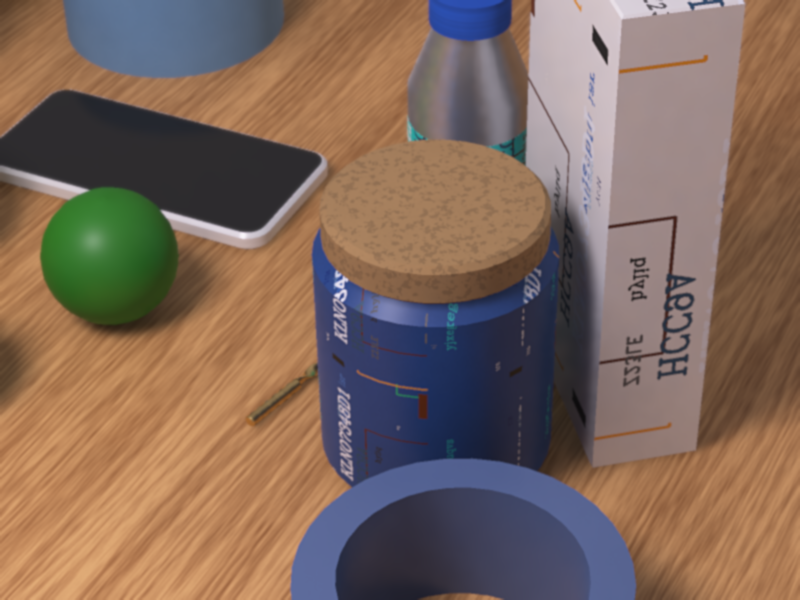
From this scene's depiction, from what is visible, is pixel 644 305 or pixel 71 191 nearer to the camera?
pixel 644 305

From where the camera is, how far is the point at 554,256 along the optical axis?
0.616 metres

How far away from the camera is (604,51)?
575 millimetres

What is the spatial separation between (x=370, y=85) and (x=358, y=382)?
28.3 cm

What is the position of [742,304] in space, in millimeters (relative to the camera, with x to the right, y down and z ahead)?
(134, 2, 737)

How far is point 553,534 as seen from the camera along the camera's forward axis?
58.3cm

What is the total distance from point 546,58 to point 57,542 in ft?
0.770

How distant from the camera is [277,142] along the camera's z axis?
818 millimetres

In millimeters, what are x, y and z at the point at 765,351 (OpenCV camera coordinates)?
(139, 20, 714)

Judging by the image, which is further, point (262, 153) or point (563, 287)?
point (262, 153)

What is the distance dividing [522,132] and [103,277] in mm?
164

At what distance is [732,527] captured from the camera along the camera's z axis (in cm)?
64.0

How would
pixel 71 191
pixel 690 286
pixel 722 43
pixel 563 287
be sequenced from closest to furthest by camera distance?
pixel 722 43
pixel 690 286
pixel 563 287
pixel 71 191

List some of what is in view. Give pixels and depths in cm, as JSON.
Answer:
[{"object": "ball", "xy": [109, 256], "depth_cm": 69.7}]

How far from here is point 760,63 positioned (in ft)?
2.885

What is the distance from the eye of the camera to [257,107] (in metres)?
0.856

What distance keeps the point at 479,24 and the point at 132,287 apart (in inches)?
6.42

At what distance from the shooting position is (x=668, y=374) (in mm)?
644
